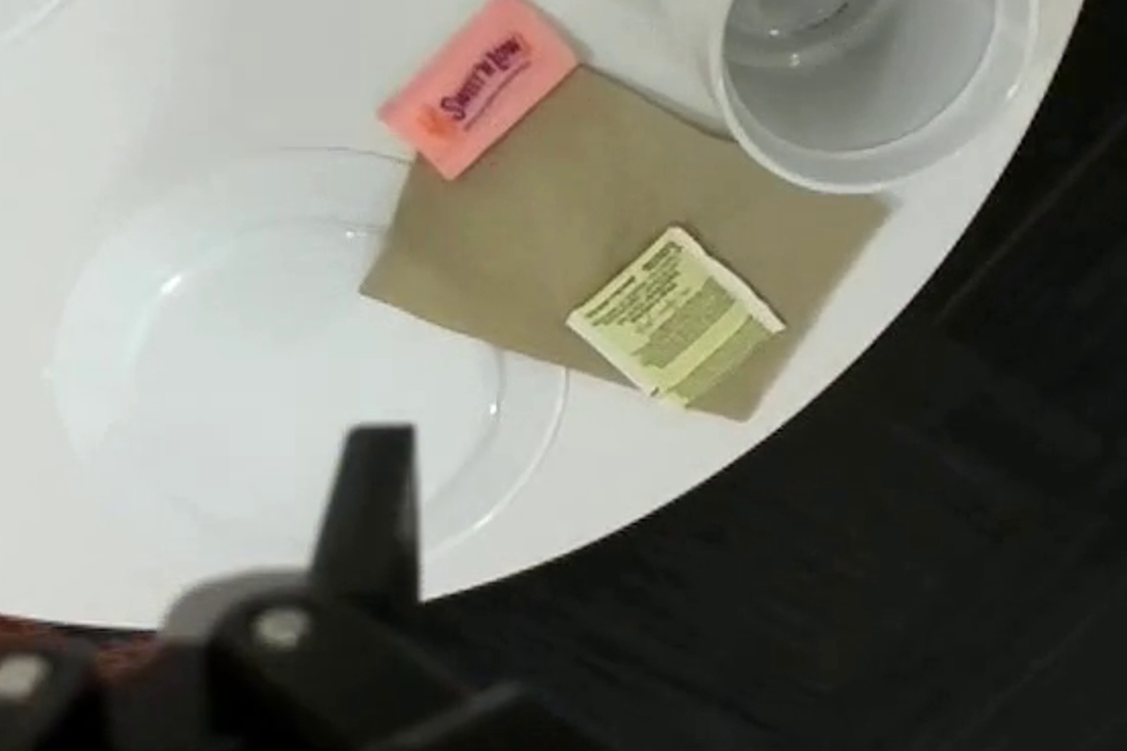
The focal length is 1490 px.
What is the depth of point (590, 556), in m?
1.543
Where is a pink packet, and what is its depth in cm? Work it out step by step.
Pixel: (499, 68)
Edges: (417, 149), (545, 21)
Apparent size = √((545 − 417)² + (149 − 21)²) = 181 px
Real size ≈ 6.1 cm
Distance from the camera = focal length × real size / apparent size = 1490 × 6.1 / 181 = 50.2 cm
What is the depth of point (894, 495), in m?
1.548
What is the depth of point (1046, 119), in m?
1.350
